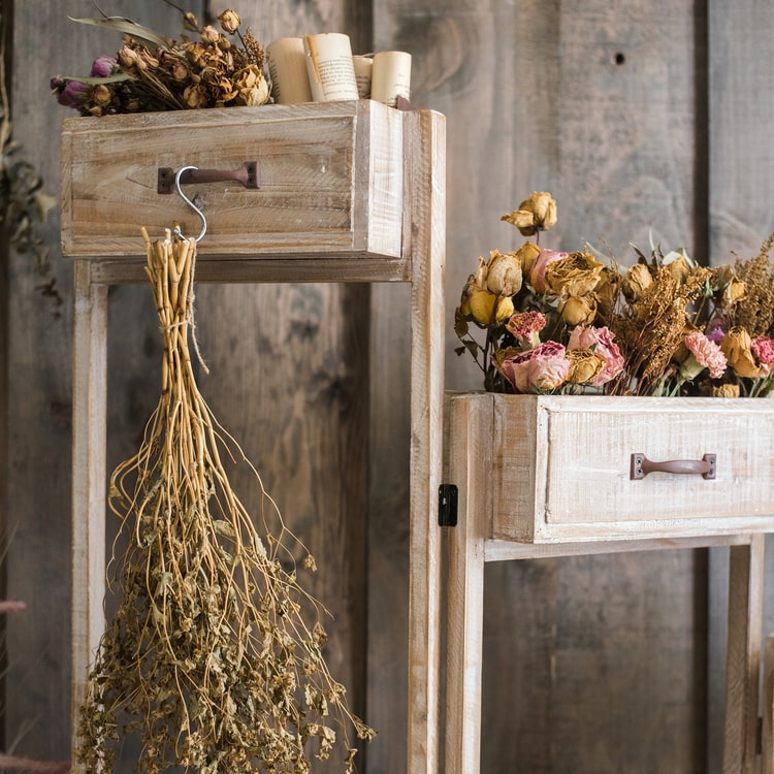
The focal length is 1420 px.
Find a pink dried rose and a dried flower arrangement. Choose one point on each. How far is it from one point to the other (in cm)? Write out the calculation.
Pink dried rose: pixel (537, 368), depth ≈ 137.8 cm
Dried flower arrangement: pixel (170, 70), depth ≈ 139.0 cm
Difference in the image plane ≈ 46.1 cm
Depth difference = 139.0 - 137.8 = 1.2 cm
Straight-line distance = √(difference in the image plane² + depth difference²) = √(46.1² + 1.2²) = 46.1 cm
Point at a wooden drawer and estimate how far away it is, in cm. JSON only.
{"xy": [271, 218], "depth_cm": 135.5}
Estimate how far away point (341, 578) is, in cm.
174.9
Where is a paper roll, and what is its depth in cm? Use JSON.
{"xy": [330, 67], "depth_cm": 138.0}
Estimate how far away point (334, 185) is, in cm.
132.9
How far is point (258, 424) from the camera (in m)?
1.734
